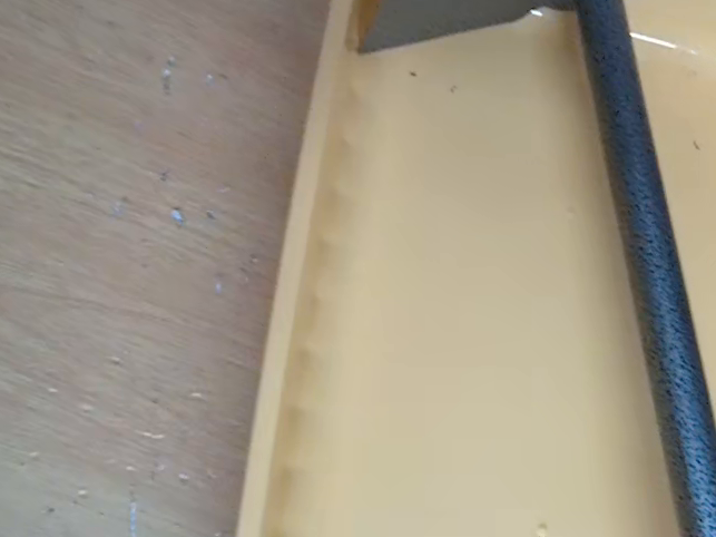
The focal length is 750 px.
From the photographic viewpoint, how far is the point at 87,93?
1.103 ft

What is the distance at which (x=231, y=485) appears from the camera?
0.323m

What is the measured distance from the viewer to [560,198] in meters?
0.348

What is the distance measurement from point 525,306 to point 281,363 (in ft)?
0.429

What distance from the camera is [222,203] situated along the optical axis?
0.336m

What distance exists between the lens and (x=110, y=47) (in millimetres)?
340

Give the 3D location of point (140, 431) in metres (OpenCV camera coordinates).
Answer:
(-0.087, 0.060, 0.321)

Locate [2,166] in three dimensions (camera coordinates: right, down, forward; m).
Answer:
(-0.150, -0.043, 0.329)

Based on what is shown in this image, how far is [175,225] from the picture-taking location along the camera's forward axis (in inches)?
13.10

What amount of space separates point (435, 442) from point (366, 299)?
0.211ft

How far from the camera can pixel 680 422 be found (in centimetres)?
29.1

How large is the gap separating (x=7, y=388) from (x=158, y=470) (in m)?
0.068

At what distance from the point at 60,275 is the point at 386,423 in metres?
0.149

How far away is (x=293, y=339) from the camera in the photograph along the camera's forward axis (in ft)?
0.871

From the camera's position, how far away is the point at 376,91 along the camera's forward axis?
345 mm

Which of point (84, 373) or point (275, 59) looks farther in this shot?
point (275, 59)

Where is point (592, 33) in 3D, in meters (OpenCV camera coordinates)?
(0.105, -0.097, 0.315)

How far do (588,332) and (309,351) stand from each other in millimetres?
127

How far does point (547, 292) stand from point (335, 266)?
9.7 cm
